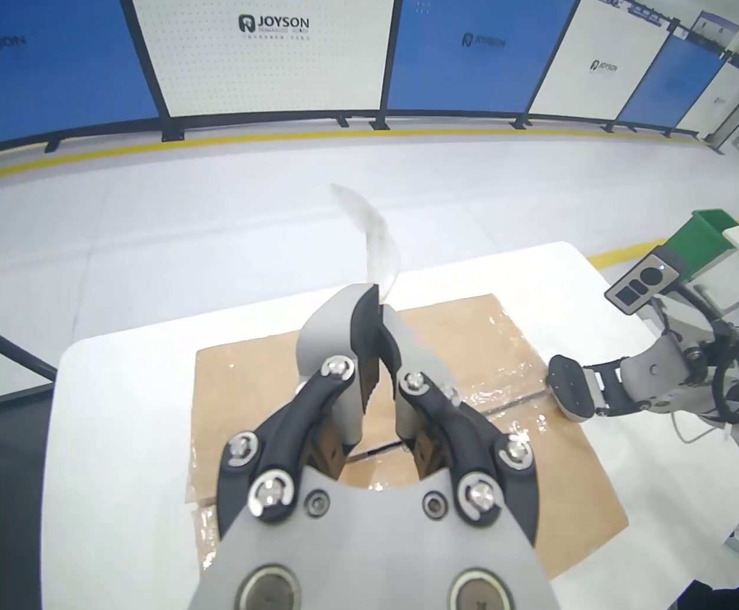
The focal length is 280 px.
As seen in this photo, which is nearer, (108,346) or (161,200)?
(108,346)

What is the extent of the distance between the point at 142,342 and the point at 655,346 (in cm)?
59.8

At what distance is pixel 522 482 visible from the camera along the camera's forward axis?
0.204ft

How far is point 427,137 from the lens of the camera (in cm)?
227.5

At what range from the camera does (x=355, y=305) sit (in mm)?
110

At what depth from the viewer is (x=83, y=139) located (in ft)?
5.679

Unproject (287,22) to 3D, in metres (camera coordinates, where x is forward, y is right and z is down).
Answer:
(1.583, -0.495, -1.689)

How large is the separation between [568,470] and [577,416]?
4.5 cm

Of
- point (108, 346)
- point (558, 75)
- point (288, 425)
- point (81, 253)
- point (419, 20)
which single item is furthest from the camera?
point (558, 75)

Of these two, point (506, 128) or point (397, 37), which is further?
point (506, 128)

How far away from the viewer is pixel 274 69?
1.768m

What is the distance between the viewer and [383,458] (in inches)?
8.29

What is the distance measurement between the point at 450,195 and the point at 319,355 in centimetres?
196.3

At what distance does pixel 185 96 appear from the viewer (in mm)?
1724

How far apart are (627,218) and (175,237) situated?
2978mm

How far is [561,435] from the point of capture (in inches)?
9.06

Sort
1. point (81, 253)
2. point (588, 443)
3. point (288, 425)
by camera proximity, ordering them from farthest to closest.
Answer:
point (81, 253) → point (588, 443) → point (288, 425)

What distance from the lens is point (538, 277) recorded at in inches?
22.41

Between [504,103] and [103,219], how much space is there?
313.2 cm

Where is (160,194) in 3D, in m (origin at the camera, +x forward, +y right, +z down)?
(1.515, -1.153, -0.608)

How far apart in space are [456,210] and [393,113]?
116.6 cm

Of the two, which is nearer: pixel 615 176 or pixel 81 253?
pixel 81 253

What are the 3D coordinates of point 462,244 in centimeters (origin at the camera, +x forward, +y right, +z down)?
(157.0, 52.2, -34.0)
